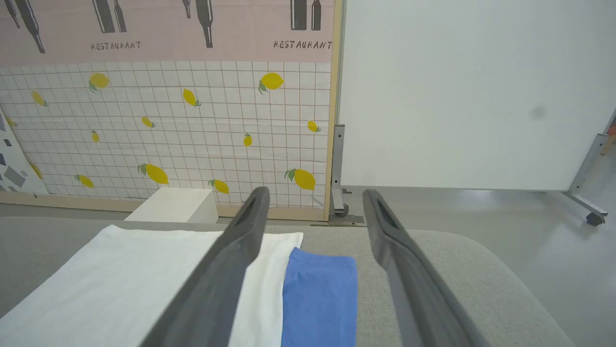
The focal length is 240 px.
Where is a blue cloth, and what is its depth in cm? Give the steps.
Pixel: (319, 288)
Edge pixels: (283, 297), (357, 299)
Apparent span = √((357 − 283)² + (299 − 297)²) = 74 px
Physical span ≈ 9.4 cm
Depth = focal length × physical span ÷ apparent span = 240 × 9.4 ÷ 74 = 30.5 cm
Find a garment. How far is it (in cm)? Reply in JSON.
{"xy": [97, 305], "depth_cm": 28.4}
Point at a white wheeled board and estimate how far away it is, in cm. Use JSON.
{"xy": [478, 89], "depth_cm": 88.6}
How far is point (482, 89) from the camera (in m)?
0.885
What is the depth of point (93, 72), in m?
0.767
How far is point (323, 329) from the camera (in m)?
0.265
